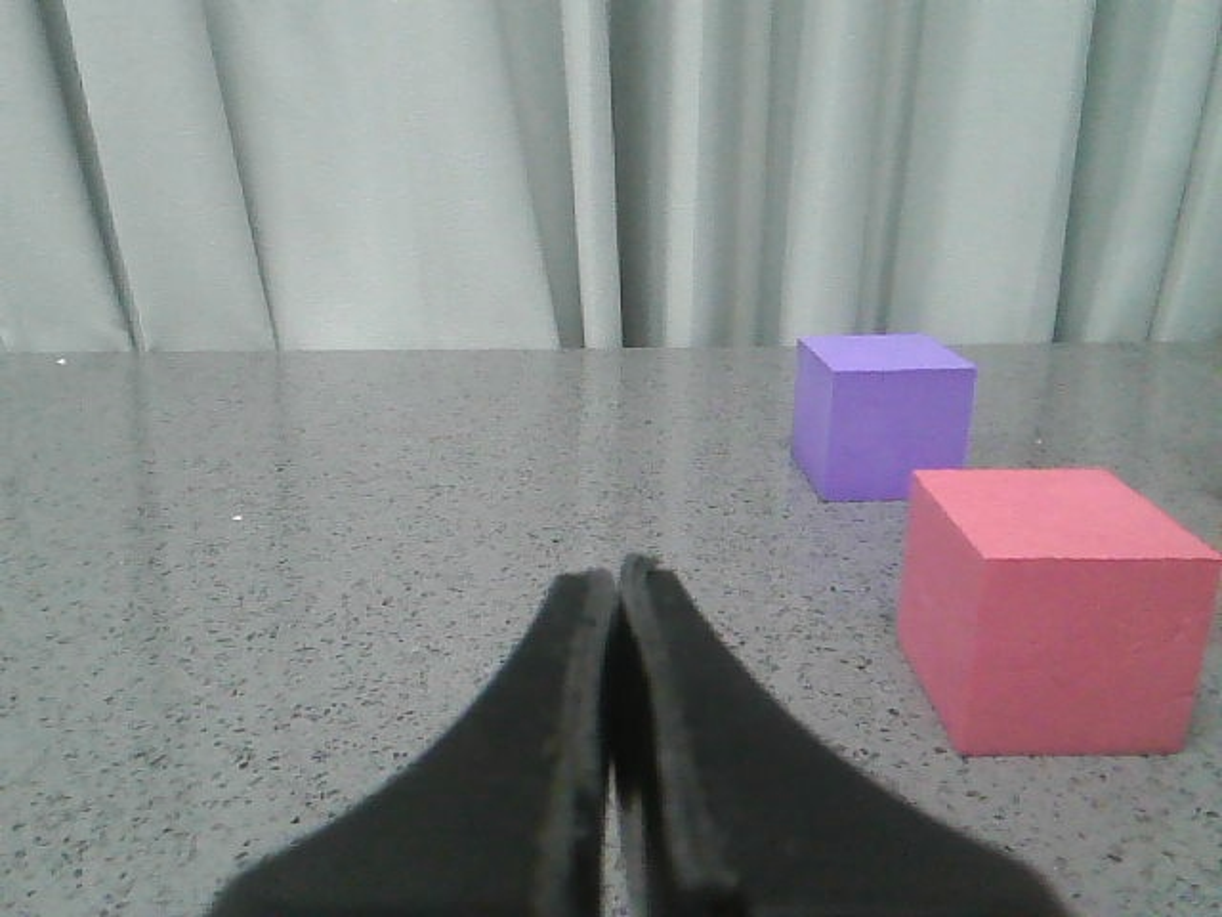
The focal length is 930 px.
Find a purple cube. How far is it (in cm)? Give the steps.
Position in the image: (881, 400)
Edge pixels: (795, 417), (969, 417)
Span in the image = 969 - 795 = 174 px
Physical span ≈ 7.9 cm
Depth = focal length * physical span / span in the image = 930 * 7.9 / 174 = 42.2 cm
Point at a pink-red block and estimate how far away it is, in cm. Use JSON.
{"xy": [1058, 597], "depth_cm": 23.7}
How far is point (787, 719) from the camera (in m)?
0.08
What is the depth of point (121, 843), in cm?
22.4
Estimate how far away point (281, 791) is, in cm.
24.0
